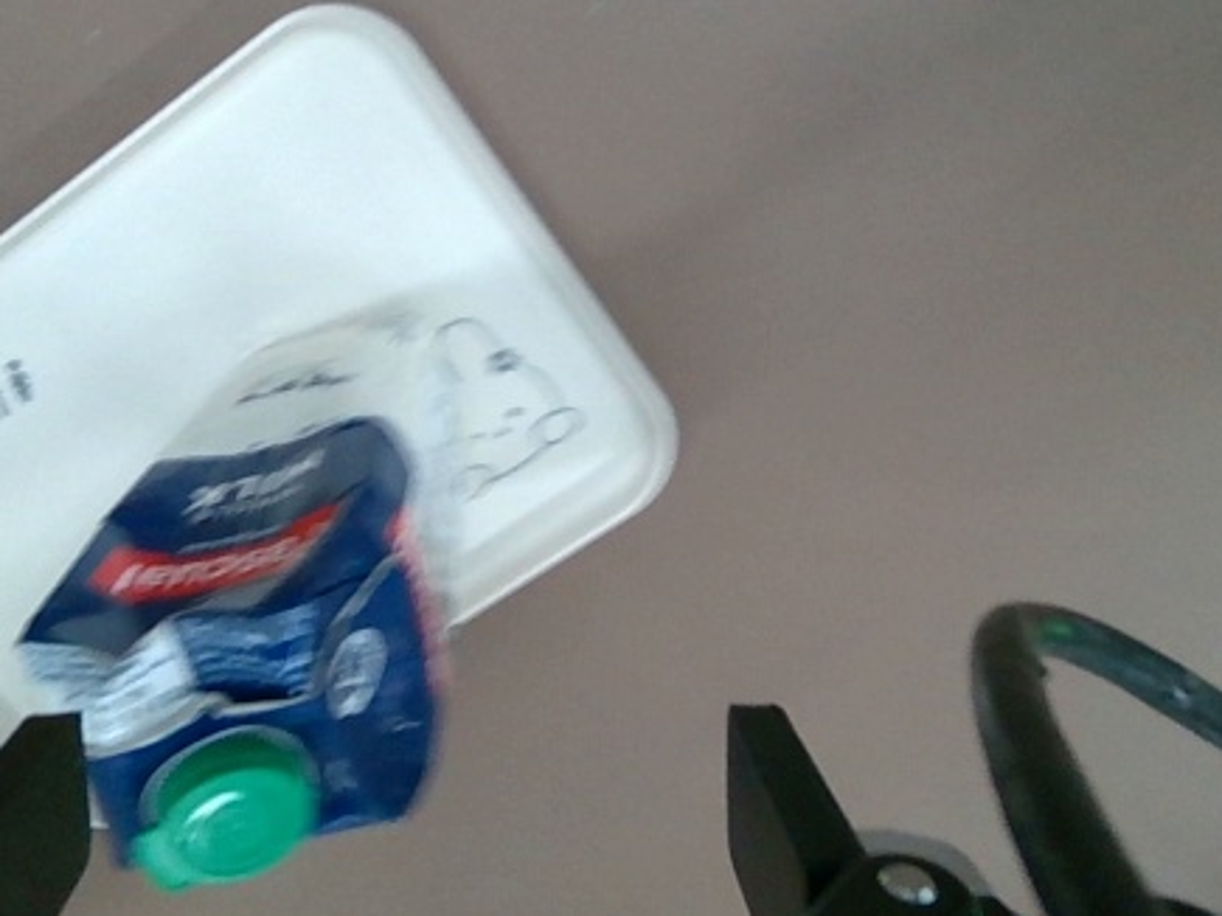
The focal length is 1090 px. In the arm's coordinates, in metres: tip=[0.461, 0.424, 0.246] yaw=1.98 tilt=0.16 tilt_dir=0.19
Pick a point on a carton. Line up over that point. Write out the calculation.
Carton: pixel (262, 636)
Spot straight below the gripper: (465, 315)
Gap right in the picture ≈ -0.032 m
Gap up in the picture ≈ -0.012 m
Picture right, in the arm's axes = (cos(yaw), sin(yaw)) = (cos(1.98), sin(1.98)) = (-0.398, 0.917)
Picture up, in the arm's axes = (-sin(yaw), cos(yaw)) = (-0.917, -0.398)
Move = gap right × picture right + gap up × picture up = -0.032 × (-0.398, 0.917) + (-0.012) × (-0.917, -0.398) = (0.024, -0.025) m
New position = tip + move = (0.461, 0.424) + (0.024, -0.025) = (0.485, 0.399) m
Distance to move = √(0.024² + (-0.025)²) = 0.035 m
Lined up to begin with (within 0.02 m)? 0.035 ≥ 0.02, so no
